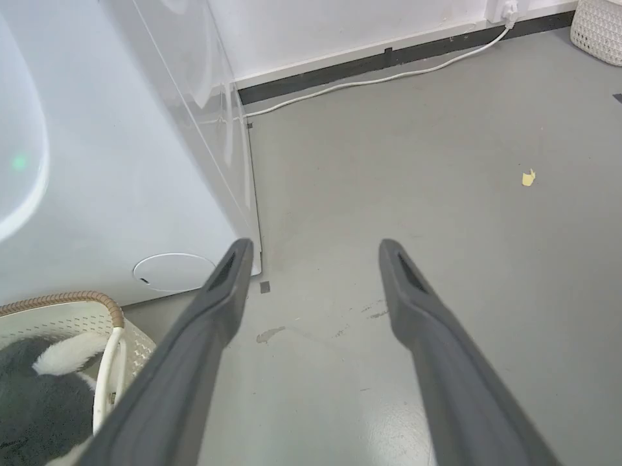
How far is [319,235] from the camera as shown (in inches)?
24.93

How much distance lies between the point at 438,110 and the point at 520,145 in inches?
7.72

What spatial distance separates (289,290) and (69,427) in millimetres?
364

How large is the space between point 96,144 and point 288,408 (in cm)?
41.9

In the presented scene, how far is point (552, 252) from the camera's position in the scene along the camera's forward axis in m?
0.54

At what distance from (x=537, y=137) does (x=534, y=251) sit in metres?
0.29

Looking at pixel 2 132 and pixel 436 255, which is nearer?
pixel 2 132

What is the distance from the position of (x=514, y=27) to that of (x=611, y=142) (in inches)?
16.32

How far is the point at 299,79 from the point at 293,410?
0.78m

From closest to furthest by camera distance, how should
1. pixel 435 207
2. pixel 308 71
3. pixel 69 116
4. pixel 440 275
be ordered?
pixel 69 116
pixel 440 275
pixel 435 207
pixel 308 71

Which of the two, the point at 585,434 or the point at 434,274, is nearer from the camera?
the point at 585,434

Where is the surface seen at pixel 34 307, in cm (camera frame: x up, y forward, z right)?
(-10.8, 44.3, -40.1)

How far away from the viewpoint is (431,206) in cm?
63.1

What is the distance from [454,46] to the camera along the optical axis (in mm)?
846

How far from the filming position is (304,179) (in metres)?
0.72

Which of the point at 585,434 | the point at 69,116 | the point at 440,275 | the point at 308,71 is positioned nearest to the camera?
the point at 69,116

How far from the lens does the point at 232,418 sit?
1.505 feet

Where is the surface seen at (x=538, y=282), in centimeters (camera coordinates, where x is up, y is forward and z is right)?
(-8.1, 51.3, 37.3)

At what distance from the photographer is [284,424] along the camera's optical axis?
0.44 m

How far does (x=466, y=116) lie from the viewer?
74.7 centimetres

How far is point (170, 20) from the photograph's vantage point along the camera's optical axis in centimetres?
41.7

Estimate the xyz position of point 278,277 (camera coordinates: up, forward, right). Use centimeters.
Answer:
(-8.4, 59.5, -6.2)

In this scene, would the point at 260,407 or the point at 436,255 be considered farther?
the point at 436,255
